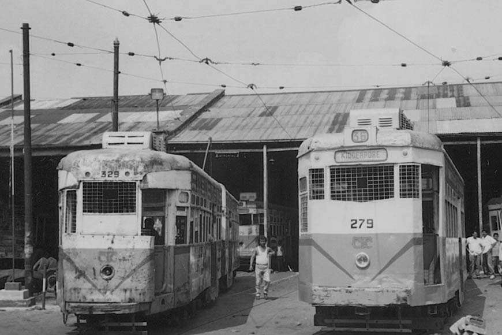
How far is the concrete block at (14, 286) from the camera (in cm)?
1607.8
